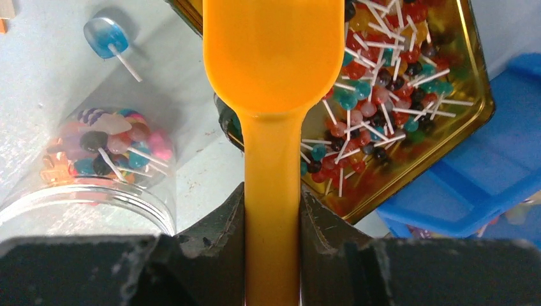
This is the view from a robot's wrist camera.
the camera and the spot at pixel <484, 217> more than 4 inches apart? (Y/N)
Y.
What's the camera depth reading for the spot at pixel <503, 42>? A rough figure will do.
10 inches.
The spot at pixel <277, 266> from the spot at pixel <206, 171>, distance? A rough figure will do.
6 inches.
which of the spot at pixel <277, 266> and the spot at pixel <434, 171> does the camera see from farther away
The spot at pixel <434, 171>.
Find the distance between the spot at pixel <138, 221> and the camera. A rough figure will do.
5 inches.
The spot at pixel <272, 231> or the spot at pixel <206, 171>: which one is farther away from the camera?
The spot at pixel <206, 171>.
